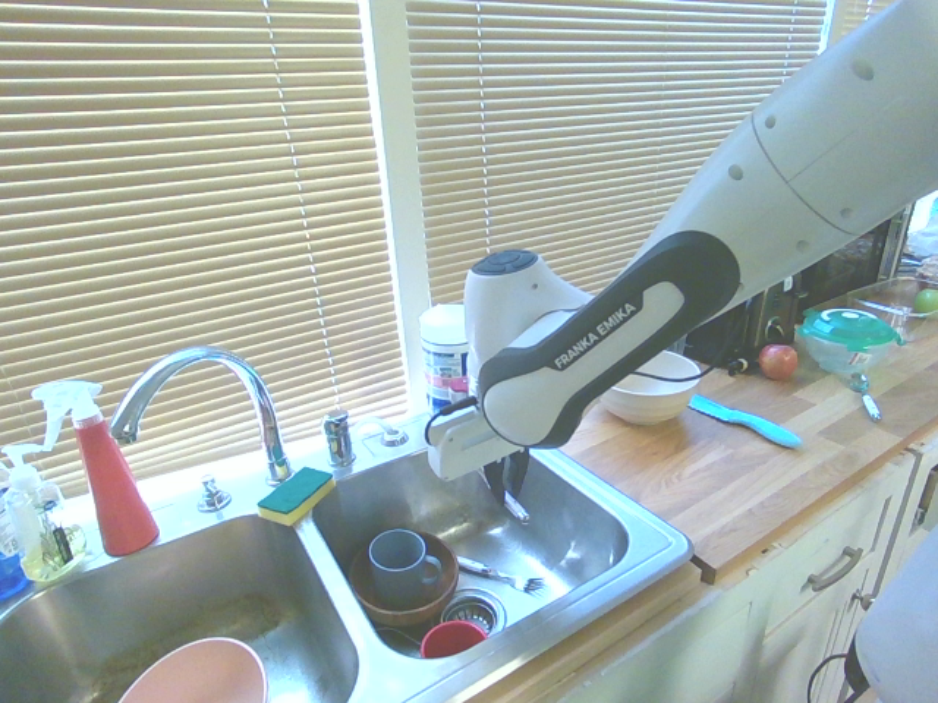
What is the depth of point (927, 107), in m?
0.321
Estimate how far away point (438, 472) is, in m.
0.666
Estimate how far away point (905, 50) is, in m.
0.318
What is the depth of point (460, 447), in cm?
66.6
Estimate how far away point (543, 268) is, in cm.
57.8
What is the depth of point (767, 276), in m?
0.407
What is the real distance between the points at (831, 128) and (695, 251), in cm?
10.2
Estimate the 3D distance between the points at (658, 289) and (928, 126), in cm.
17.2
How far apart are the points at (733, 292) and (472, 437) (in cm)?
35.0
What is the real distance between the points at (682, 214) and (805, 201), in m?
0.076
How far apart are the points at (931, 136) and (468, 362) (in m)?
0.434
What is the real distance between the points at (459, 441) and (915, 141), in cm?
47.6
